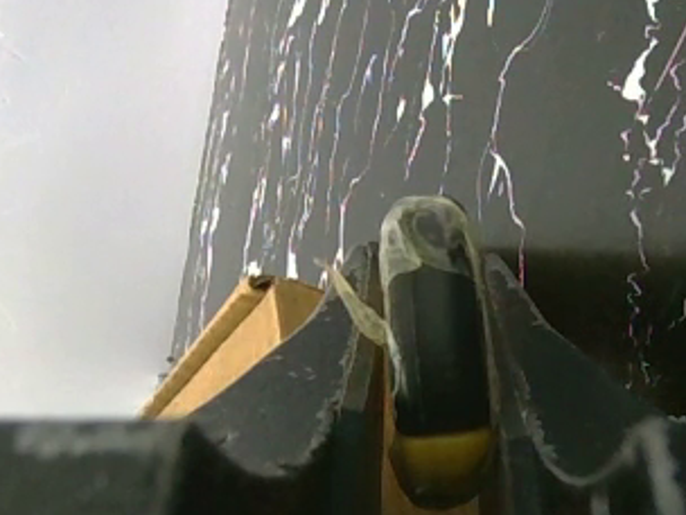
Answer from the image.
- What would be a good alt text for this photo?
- A close-up from a gripper's camera shows a rounded dark object with a yellowish end between two dark jaws, with brown cardboard and a streaked dark surface behind.
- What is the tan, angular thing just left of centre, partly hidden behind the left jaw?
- Part of something cardboard, likely a box
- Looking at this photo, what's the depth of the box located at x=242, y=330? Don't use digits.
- Eight inches.
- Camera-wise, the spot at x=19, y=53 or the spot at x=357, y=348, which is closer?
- The spot at x=357, y=348.
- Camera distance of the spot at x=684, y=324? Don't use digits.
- Five inches.
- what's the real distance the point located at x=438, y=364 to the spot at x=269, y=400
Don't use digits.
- One inch.
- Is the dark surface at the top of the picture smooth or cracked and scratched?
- It is cracked and scratched, with jagged pale streaks running down it.
